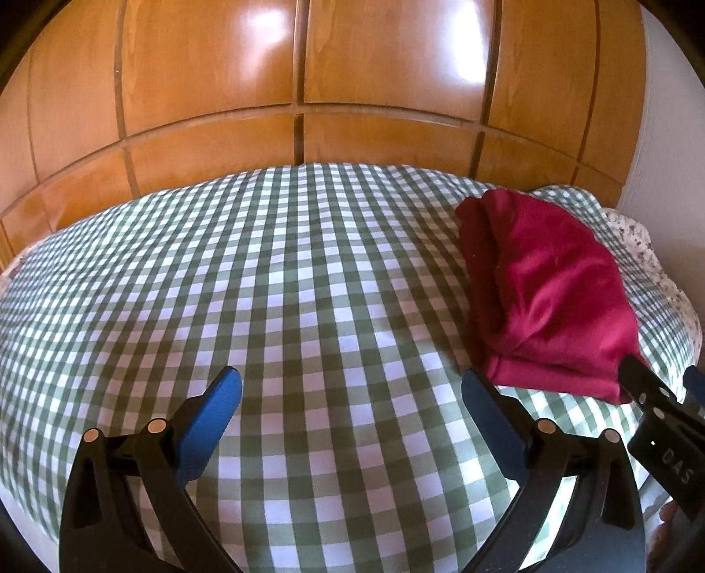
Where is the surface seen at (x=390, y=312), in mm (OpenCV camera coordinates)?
(34, 11, 225)

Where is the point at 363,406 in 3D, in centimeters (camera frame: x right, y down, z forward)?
(0.9, 6.9, 16.6)

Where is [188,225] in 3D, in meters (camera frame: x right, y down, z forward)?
(-0.234, -0.106, 0.336)

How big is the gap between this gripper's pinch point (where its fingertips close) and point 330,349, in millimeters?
68

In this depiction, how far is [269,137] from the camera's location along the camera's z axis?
1.450 ft

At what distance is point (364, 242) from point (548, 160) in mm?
672

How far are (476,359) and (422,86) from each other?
0.515m

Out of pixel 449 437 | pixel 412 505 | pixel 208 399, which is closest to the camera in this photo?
pixel 208 399

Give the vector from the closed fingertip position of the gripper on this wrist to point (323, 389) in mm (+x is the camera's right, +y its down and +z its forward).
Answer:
(-18, 26, 44)

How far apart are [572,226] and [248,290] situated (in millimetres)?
382

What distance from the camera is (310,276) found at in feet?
0.827

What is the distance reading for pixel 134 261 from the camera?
0.922ft

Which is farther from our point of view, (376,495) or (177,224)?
(177,224)

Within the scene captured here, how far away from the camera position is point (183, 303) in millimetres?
230

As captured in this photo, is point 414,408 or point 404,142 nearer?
point 414,408

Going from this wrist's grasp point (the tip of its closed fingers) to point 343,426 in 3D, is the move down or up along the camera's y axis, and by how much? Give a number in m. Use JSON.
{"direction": "down", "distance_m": 0.044}

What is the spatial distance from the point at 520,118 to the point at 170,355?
0.784 meters

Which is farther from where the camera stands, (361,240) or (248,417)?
(361,240)

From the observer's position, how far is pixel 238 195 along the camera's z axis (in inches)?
15.31

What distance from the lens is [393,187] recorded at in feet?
1.404

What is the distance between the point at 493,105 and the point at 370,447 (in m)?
0.670

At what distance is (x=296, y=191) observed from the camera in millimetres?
391

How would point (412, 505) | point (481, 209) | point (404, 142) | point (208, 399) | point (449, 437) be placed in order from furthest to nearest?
1. point (404, 142)
2. point (481, 209)
3. point (449, 437)
4. point (412, 505)
5. point (208, 399)

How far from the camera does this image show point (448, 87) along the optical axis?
0.406 m

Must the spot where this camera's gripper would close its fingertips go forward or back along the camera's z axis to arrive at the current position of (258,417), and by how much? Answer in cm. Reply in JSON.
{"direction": "forward", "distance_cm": 2.7}

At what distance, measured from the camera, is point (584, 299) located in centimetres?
16.8

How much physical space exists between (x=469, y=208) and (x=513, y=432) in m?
0.286
